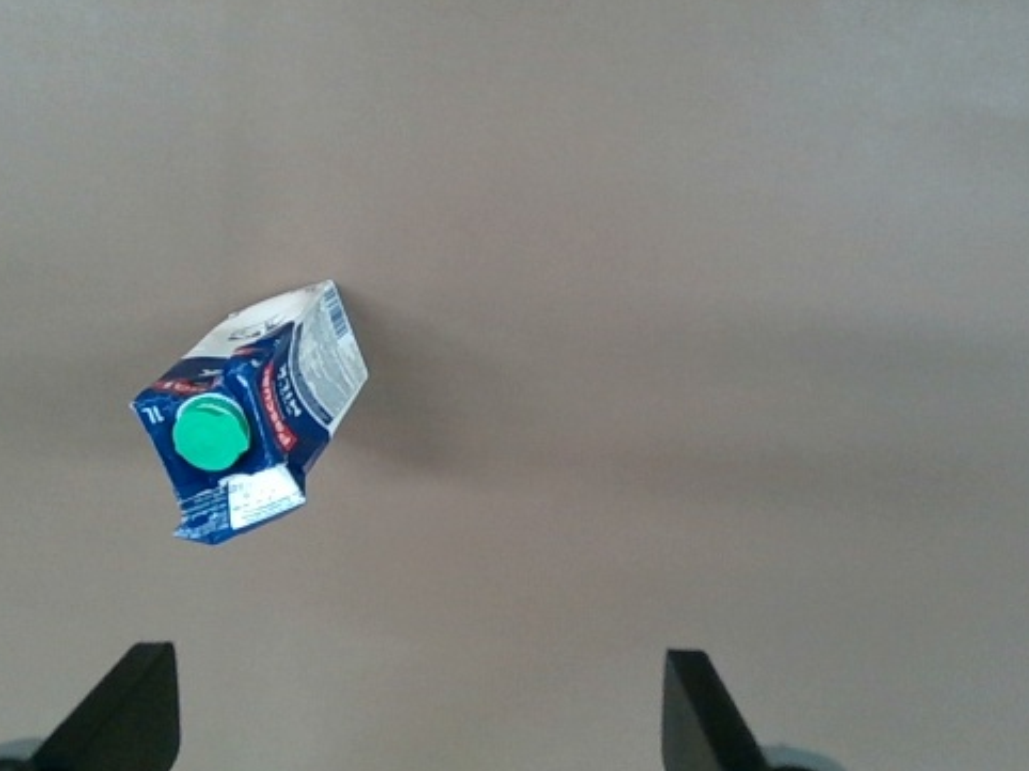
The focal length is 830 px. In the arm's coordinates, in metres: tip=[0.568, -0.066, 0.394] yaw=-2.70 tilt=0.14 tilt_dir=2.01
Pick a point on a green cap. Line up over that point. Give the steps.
Green cap: pixel (210, 423)
Where the gripper would land: (461, 309)
Error right in the picture ≈ -0.106 m
Error up in the picture ≈ -0.013 m
Picture right, in the arm's axes = (cos(yaw), sin(yaw)) = (cos(-2.70), sin(-2.70)) = (-0.904, -0.427)
Picture up, in the arm's axes = (-sin(yaw), cos(yaw)) = (0.427, -0.904)
Move = error right × picture right + error up × picture up = -0.106 × (-0.904, -0.427) + (-0.013) × (0.427, -0.904) = (0.090, 0.057) m
Goal = tip + move = (0.568, -0.066) + (0.090, 0.057) = (0.658, -0.009) m
Distance to move = √(0.090² + 0.057²) = 0.107 m
Already lined up (within 0.02 m)? 0.107 ≥ 0.02, so no
